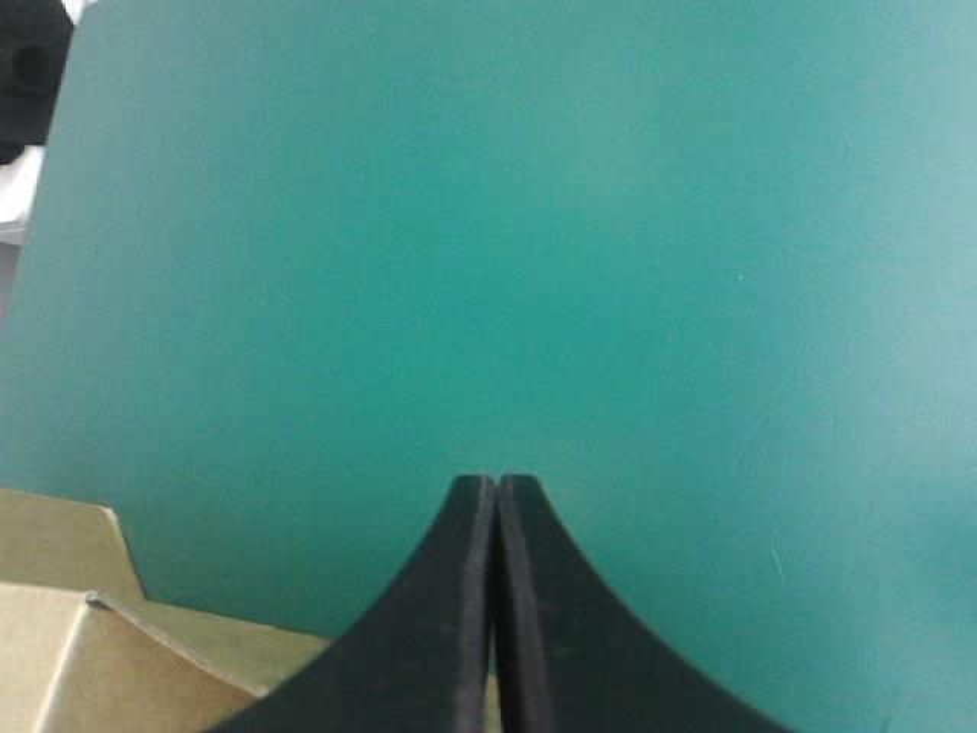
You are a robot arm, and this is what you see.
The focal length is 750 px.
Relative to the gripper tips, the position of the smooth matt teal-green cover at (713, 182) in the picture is higher.
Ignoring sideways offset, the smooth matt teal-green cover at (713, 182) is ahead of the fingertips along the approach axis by 19.0 cm.
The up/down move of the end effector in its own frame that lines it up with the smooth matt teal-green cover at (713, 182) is 2.4 cm up.
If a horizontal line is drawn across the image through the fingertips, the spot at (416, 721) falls below it.
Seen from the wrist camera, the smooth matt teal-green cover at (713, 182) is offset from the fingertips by 8.5 cm to the right.
